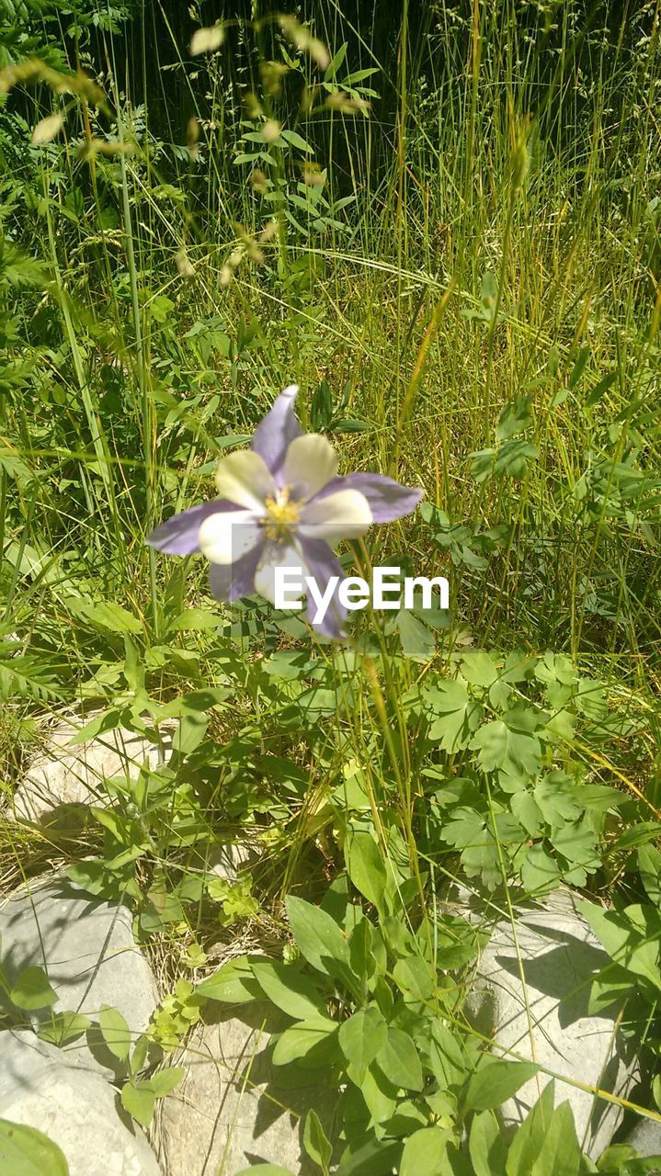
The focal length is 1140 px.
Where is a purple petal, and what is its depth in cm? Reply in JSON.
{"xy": [378, 494], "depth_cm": 31.2}
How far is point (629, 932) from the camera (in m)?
0.447
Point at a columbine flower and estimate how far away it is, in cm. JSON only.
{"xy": [281, 512], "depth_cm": 30.5}
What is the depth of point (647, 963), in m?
0.437
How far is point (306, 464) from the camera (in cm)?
29.7
